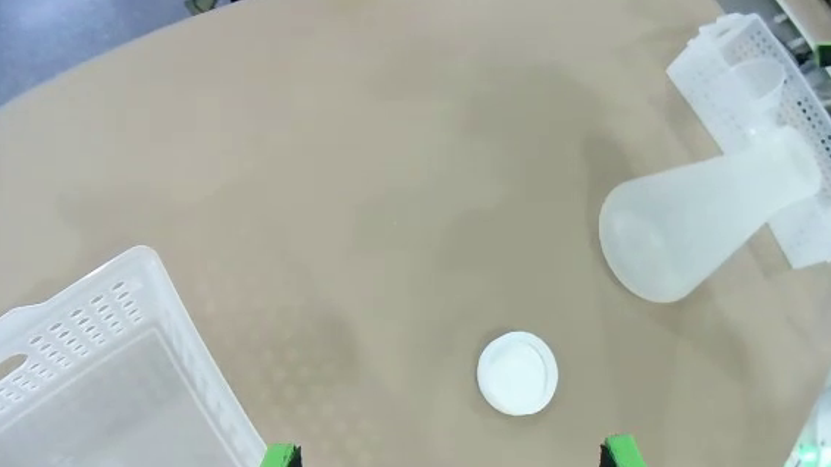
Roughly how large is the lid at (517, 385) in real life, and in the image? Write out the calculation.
True size ~ 5.4 cm
Edges: (517, 332), (517, 416)
Apparent size = 416 - 332 = 84 px
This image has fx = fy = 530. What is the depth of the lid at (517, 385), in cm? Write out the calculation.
Depth = focal length * true size / apparent size = 530 * 5.4 / 84 = 34.1 cm
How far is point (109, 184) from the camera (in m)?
0.268
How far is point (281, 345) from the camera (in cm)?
28.9
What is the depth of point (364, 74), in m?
0.360
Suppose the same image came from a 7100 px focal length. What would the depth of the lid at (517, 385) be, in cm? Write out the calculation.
Depth = focal length * true size / apparent size = 7100 * 5.4 / 84 = 456.4 cm
